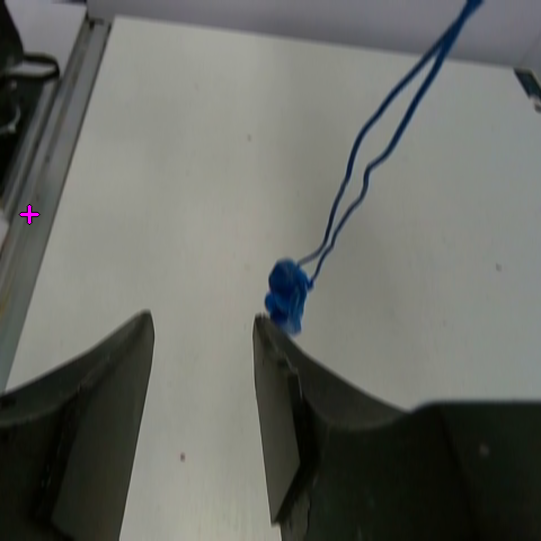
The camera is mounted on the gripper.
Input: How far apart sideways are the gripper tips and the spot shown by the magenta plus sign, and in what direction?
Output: left by 198 millimetres
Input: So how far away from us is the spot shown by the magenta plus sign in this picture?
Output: approximately 464 millimetres
